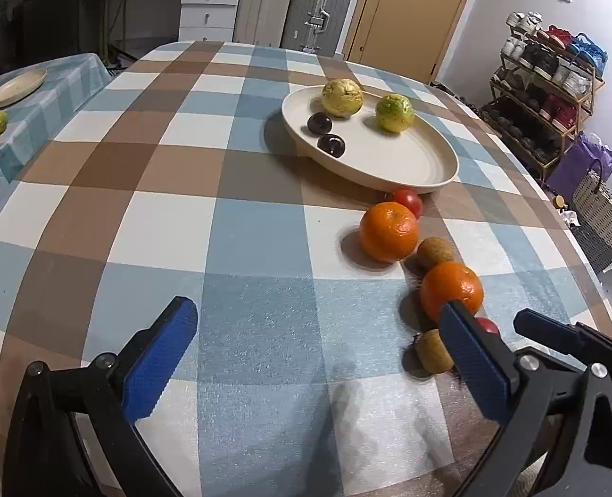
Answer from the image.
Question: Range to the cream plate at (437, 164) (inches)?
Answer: 13.2 inches

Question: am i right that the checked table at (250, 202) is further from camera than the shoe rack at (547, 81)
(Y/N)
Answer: N

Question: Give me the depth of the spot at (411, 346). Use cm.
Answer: 19.0 centimetres

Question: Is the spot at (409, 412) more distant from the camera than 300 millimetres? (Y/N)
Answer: N

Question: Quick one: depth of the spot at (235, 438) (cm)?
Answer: 13.2 centimetres

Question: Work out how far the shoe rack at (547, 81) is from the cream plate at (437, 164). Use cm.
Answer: 182.3 centimetres

